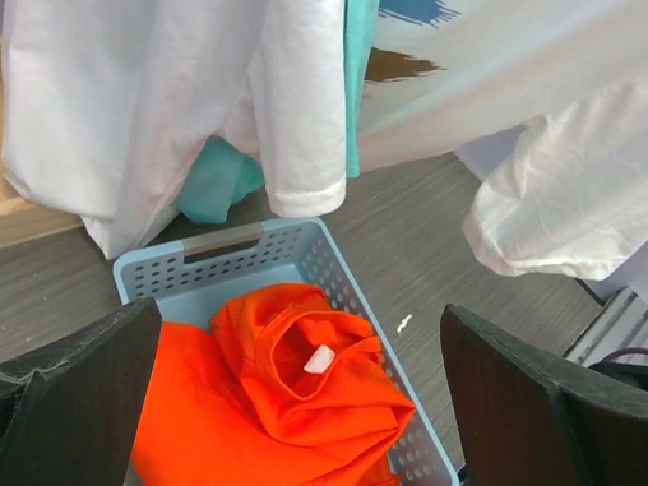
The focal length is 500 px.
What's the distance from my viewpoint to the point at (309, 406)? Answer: 385 millimetres
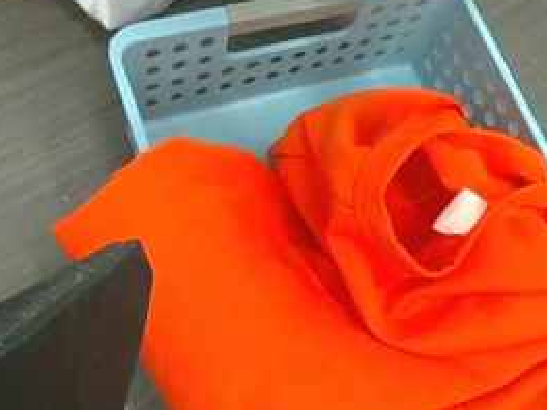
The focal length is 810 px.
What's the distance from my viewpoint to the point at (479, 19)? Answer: 458 millimetres
